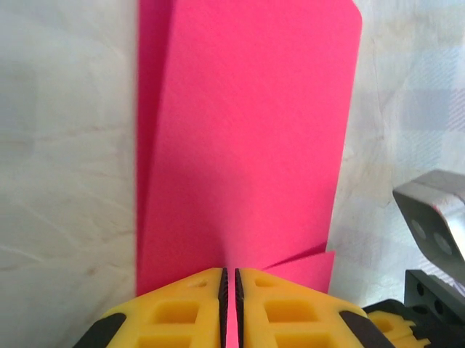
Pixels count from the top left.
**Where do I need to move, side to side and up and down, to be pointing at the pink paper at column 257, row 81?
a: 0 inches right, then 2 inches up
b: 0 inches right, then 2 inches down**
a

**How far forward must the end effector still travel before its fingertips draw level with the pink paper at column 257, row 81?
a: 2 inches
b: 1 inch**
b

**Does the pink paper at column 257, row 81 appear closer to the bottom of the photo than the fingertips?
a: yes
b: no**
b

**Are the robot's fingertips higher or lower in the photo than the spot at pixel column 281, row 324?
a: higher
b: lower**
a

